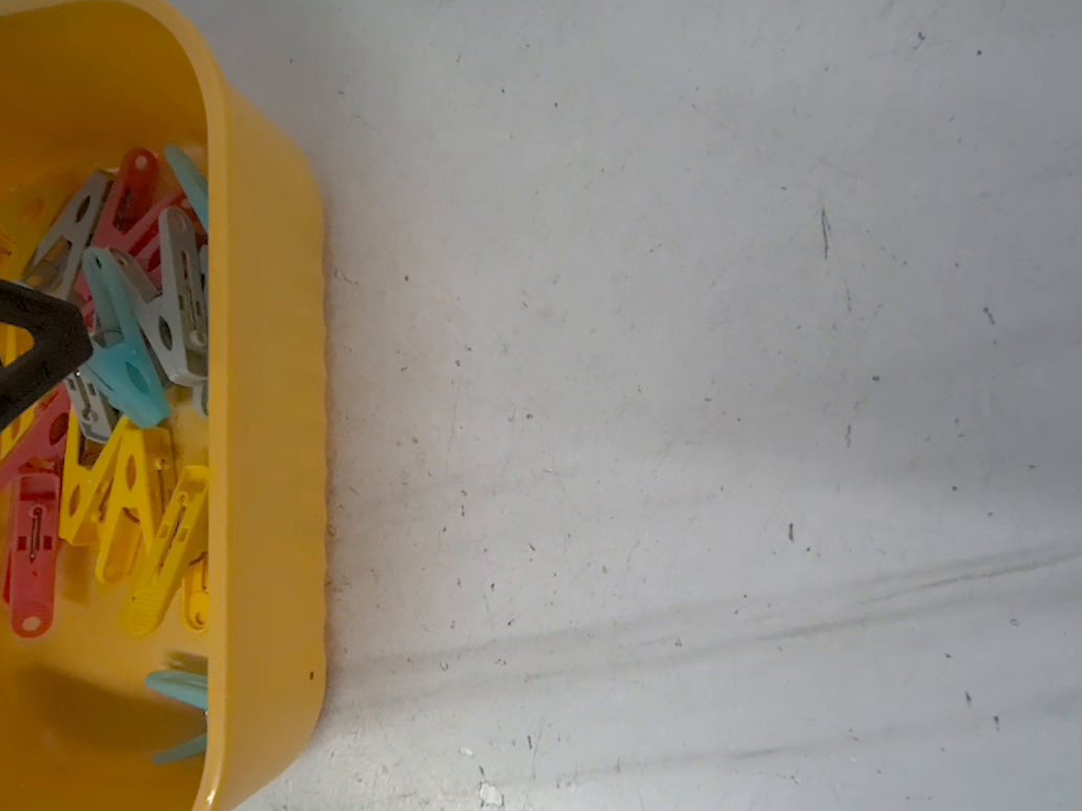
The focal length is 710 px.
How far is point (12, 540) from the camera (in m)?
0.26
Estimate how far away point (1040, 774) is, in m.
0.20
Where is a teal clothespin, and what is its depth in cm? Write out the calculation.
Position in the image: (123, 364)
Edges: (106, 250), (132, 420)
Apparent size = sqrt((132 - 106)**2 + (420 - 250)**2) = 172 px
Physical size ~ 5.8 cm
Distance = focal length * physical size / apparent size = 710 * 5.8 / 172 = 23.9 cm
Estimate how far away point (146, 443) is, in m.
0.26
